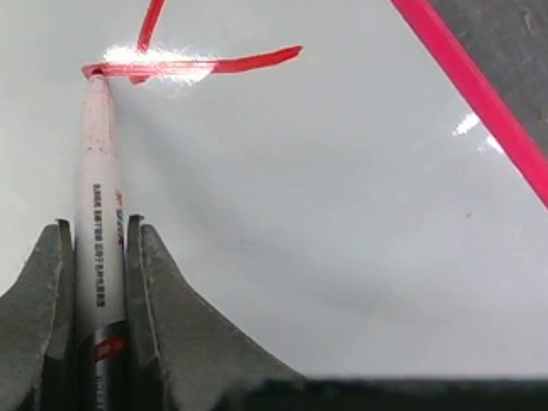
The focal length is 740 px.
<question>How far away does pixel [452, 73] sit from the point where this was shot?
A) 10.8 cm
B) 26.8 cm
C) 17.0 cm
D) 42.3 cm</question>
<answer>C</answer>
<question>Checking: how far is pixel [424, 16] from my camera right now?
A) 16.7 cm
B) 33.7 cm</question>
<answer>A</answer>
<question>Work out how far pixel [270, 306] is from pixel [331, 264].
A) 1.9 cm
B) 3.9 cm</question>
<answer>A</answer>
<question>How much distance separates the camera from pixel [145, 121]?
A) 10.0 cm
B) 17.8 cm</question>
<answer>B</answer>
